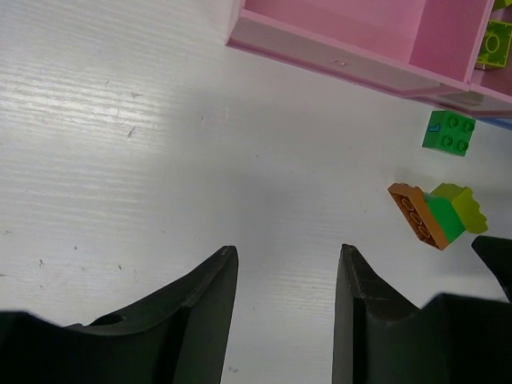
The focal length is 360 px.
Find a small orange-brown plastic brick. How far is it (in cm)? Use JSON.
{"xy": [408, 197], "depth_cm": 28.5}
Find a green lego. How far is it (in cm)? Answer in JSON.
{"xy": [448, 133], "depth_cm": 29.3}
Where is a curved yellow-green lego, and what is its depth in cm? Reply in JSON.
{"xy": [466, 207], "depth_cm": 30.1}
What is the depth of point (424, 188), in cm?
32.1
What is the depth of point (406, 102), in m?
0.296
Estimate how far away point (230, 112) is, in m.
0.261
